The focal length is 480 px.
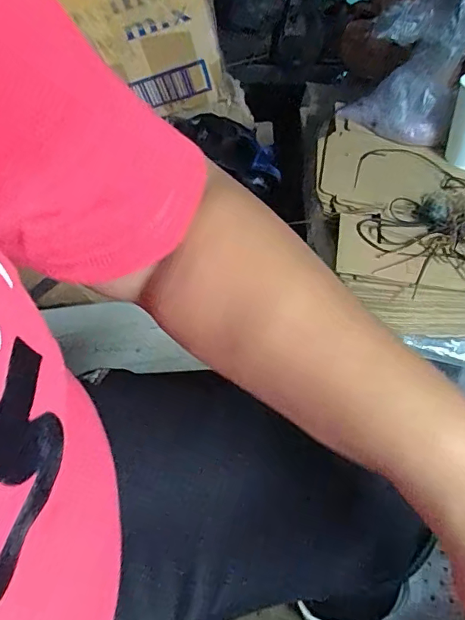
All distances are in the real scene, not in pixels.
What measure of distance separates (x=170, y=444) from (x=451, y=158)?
1.420 ft

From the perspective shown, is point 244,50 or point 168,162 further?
point 244,50

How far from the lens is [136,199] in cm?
21.8

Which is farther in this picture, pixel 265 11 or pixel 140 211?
pixel 265 11

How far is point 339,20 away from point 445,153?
1.459ft

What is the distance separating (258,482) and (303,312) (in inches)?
7.21

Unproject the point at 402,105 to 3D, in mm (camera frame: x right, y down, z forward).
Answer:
(198, -238, 535)

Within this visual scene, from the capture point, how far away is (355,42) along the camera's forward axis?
0.730 metres

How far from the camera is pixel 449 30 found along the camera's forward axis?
1.602 feet

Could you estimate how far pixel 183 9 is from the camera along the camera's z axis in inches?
16.81

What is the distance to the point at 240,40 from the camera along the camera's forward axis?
75.8cm

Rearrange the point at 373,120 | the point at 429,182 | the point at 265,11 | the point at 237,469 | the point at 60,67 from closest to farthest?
the point at 60,67 → the point at 237,469 → the point at 429,182 → the point at 373,120 → the point at 265,11

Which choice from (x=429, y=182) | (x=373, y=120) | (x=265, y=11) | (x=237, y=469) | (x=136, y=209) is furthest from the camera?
(x=265, y=11)

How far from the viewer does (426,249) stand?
418mm

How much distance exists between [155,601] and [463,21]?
582mm

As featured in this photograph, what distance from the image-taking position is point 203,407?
375mm

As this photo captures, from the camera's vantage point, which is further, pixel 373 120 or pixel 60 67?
pixel 373 120

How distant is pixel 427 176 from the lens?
504 millimetres

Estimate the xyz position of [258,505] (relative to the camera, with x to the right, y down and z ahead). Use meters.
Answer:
(0.019, 0.138, 0.347)

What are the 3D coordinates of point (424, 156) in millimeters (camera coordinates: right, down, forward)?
(218, -174, 522)

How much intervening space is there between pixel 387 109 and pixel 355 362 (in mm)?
447

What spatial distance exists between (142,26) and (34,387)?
386mm

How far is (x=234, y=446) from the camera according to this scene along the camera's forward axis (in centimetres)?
36.2
